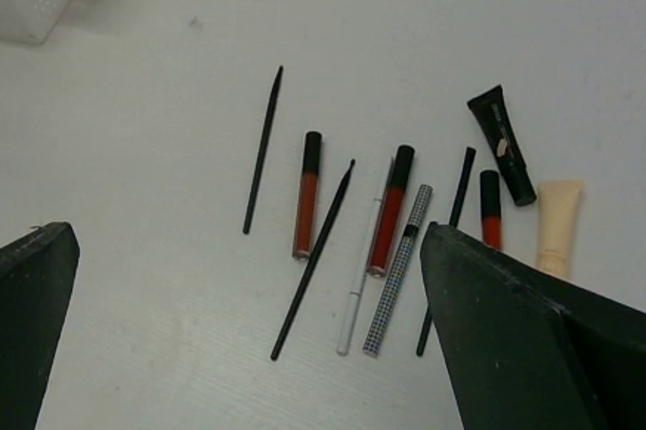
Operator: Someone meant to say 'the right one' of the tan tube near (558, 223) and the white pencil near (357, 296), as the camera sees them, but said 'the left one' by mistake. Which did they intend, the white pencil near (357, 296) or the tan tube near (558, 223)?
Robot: the tan tube
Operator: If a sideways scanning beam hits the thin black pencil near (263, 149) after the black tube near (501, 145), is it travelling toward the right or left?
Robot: left
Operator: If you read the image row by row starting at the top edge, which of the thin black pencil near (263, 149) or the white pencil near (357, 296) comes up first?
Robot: the thin black pencil
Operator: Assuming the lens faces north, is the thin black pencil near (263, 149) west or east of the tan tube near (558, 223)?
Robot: west
